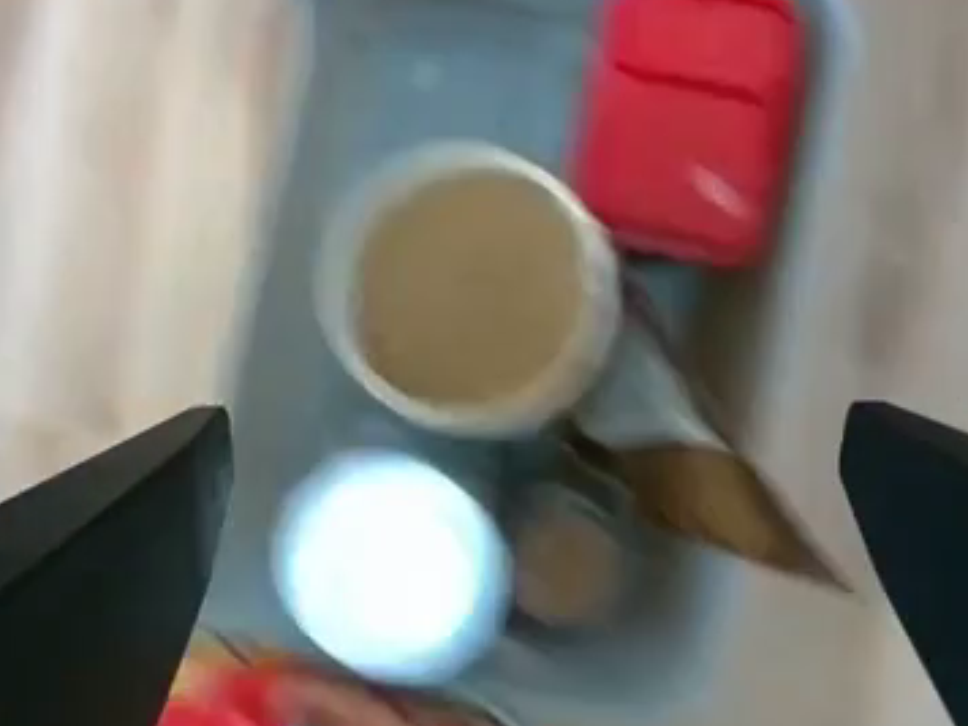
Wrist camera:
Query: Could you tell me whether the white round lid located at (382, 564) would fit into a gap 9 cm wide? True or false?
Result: True.
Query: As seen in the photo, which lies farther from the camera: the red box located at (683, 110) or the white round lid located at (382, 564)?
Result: The red box.
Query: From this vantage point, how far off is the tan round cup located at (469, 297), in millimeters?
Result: Around 179 mm.
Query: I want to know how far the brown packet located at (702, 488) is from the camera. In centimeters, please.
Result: Around 20.1 cm.
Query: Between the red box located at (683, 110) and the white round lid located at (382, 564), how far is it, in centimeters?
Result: Around 12.2 cm.
